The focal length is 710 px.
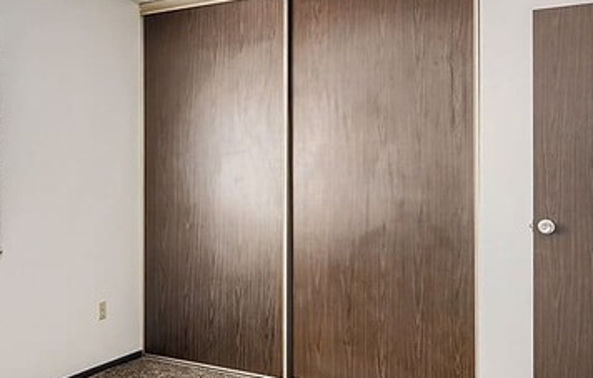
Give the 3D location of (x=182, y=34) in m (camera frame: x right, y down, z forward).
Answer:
(-0.72, -0.97, 4.54)

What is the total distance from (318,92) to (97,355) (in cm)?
209

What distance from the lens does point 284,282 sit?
163 inches

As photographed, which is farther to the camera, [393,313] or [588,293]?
[393,313]

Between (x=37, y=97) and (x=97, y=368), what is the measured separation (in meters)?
1.67

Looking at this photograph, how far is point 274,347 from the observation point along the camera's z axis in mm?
4183

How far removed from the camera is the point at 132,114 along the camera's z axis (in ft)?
15.2

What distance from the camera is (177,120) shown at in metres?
4.55

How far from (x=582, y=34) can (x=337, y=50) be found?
4.29 ft

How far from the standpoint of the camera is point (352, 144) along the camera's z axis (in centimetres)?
394

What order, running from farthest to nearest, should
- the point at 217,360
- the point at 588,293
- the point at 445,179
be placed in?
the point at 217,360 > the point at 445,179 > the point at 588,293

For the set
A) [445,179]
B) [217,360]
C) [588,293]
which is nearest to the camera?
[588,293]

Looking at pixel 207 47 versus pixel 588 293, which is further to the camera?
pixel 207 47

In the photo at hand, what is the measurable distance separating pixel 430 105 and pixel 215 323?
1874 millimetres

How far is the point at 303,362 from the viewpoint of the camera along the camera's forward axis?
410cm

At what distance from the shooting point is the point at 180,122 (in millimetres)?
4537

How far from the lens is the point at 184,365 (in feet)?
14.6

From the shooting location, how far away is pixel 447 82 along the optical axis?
3.66m

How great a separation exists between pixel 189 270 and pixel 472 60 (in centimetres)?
214

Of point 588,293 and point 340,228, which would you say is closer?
point 588,293

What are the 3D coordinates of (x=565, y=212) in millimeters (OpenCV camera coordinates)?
(1187, 107, 3174)

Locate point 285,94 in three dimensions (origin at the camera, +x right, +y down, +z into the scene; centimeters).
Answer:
(-6, -54, 415)

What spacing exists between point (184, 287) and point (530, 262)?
2.18 meters
